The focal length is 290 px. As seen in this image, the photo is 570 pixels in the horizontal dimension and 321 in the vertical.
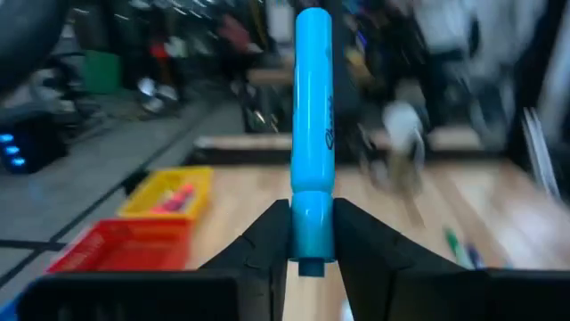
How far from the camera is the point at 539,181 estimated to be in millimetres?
531

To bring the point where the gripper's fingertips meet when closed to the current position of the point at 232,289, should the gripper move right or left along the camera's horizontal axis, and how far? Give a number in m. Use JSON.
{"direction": "left", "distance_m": 0.017}

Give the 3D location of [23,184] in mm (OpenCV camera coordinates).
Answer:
(-2380, 189, 2580)

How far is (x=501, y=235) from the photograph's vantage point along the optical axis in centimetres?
42.4

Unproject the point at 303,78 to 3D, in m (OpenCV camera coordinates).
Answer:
(0.007, -0.036, 0.123)

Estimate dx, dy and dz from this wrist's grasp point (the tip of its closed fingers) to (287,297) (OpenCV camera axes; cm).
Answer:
(-1.0, 14.8, 24.9)

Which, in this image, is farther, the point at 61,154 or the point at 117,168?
the point at 61,154

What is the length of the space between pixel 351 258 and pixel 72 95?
4802 mm

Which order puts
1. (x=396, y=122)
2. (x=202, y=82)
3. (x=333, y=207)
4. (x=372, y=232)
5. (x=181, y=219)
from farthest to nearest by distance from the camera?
(x=202, y=82) → (x=396, y=122) → (x=181, y=219) → (x=333, y=207) → (x=372, y=232)

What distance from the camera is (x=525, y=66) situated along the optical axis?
0.520 metres

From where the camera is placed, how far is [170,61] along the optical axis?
425.1 centimetres

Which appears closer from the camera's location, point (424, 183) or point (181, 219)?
point (181, 219)

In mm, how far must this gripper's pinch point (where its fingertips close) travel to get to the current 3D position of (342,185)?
488

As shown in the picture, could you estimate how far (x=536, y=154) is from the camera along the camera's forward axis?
1.771 ft

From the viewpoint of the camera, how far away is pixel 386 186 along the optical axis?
1.804 feet

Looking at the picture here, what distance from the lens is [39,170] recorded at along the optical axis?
9.265ft

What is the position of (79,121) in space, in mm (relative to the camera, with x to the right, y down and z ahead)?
(-2643, -529, 3644)

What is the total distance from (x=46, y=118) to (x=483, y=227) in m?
3.763

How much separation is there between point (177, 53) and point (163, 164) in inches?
86.03

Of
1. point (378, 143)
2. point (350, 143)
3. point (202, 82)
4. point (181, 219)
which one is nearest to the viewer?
point (181, 219)

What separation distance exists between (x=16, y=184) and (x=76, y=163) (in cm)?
48.1

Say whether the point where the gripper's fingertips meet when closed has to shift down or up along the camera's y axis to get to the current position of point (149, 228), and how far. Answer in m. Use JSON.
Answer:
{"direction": "down", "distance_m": 0.081}

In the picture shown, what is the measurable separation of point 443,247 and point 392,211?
10.2 centimetres

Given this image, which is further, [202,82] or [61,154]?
[202,82]

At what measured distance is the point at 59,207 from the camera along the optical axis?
2.183 metres

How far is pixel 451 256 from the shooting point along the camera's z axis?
0.396 meters

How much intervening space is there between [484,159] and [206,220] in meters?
0.587
